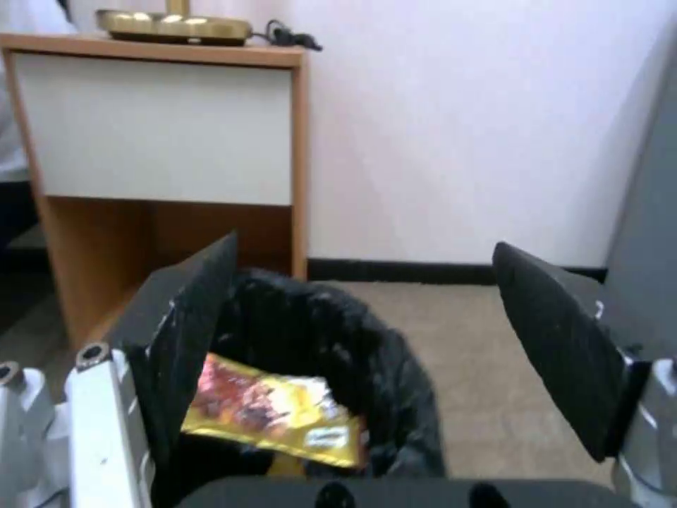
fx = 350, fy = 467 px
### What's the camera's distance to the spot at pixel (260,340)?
0.350 meters

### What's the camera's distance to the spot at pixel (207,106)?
0.469 meters

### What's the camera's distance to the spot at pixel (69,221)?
0.539 meters

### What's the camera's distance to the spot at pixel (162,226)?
0.839 meters

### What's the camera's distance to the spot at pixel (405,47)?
0.770 meters

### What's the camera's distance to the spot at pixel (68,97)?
0.459 meters

